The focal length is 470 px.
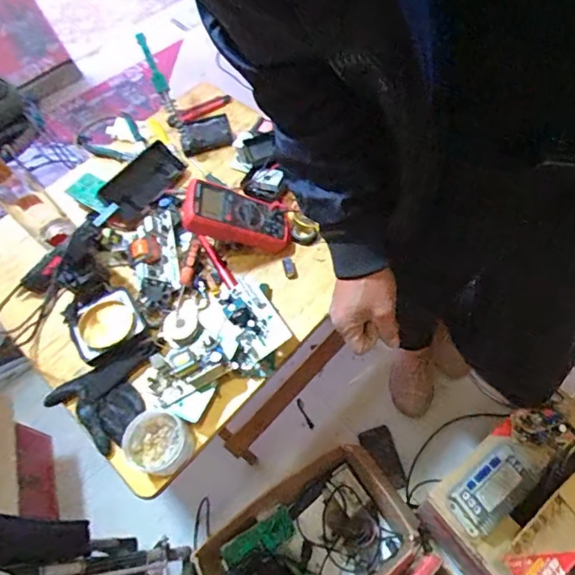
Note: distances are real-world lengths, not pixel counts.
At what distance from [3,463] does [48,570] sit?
0.556 m

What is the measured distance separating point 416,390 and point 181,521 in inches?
24.54

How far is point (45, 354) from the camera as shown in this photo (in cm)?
82.7

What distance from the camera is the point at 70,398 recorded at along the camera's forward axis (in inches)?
30.47

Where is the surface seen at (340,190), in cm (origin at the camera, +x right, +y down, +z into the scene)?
(5.6, -10.1, 47.9)

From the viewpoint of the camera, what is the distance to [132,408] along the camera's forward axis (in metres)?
0.758

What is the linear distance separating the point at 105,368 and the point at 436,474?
791 mm

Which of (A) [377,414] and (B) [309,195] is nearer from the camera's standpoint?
(B) [309,195]

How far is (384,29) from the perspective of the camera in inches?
16.99

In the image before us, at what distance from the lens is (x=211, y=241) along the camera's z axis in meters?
0.881

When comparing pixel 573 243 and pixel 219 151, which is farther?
pixel 219 151

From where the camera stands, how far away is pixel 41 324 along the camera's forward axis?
0.826 metres

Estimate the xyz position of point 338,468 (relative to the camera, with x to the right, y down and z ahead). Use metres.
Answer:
(0.125, 0.429, 1.115)

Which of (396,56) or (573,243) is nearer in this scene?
(396,56)

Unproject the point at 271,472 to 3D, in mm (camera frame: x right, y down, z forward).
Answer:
(-34, 458, 1190)

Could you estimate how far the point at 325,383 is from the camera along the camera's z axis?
126.4 cm

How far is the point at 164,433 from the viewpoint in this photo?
27.98 inches

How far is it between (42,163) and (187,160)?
1063 millimetres

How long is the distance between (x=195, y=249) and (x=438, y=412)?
2.447 feet

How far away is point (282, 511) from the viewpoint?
106.7cm

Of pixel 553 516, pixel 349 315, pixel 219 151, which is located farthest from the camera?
pixel 219 151

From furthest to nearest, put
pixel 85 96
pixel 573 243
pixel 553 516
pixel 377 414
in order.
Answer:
pixel 85 96 > pixel 377 414 > pixel 553 516 > pixel 573 243

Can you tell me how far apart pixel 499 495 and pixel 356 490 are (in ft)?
1.203
